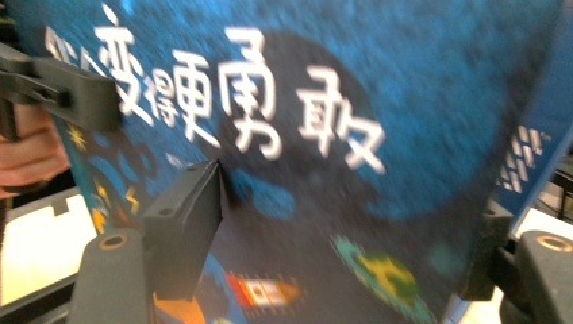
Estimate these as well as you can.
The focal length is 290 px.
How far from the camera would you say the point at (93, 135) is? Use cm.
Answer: 15.6 cm
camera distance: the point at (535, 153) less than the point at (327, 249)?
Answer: Nope
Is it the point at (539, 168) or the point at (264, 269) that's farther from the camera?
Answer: The point at (539, 168)
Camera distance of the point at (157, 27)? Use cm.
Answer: 10.2 cm
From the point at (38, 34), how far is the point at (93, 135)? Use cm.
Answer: 5.7 cm
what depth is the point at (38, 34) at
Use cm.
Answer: 14.9 cm
